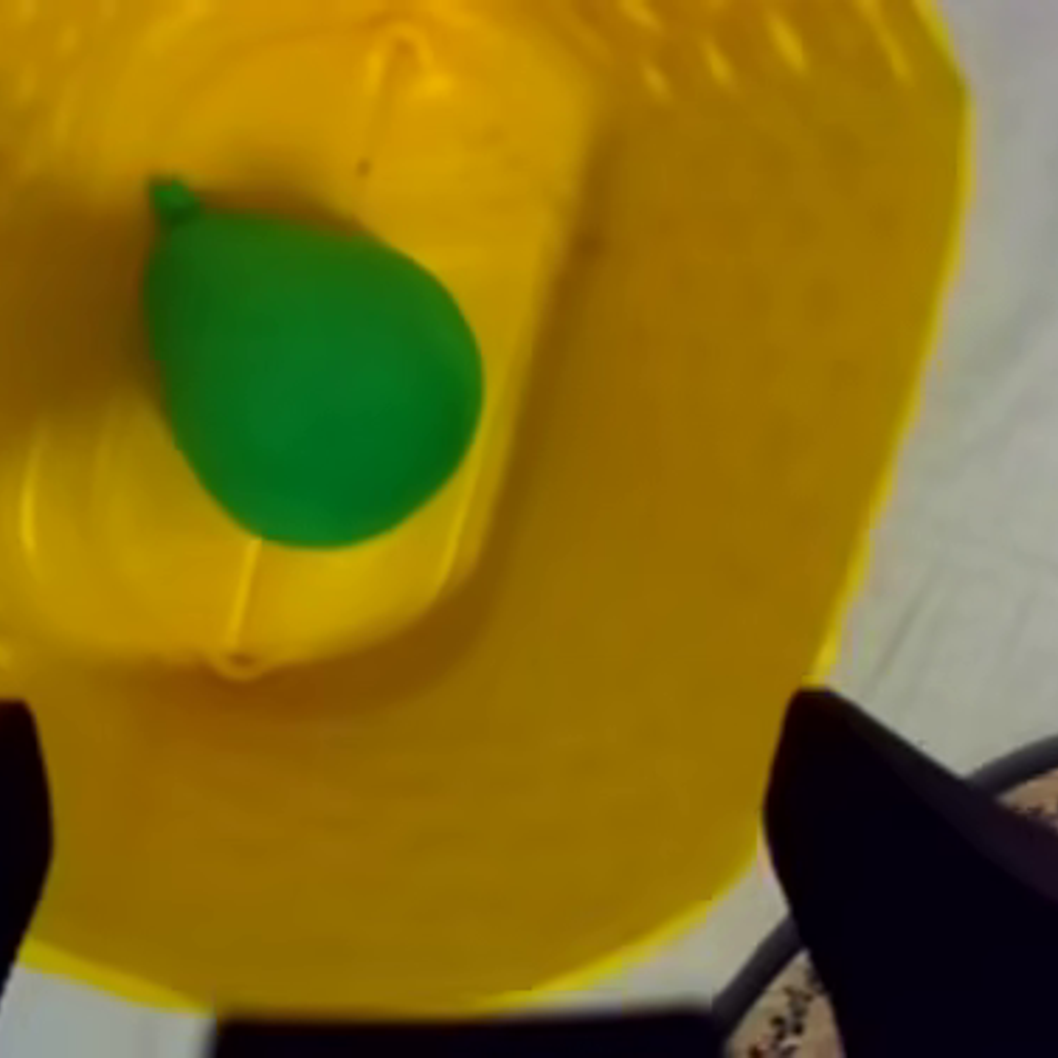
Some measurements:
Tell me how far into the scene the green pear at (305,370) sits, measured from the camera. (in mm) 205
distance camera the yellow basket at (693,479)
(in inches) 9.0
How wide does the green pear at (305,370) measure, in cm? 7.2
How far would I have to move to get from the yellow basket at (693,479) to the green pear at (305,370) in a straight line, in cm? 8.7
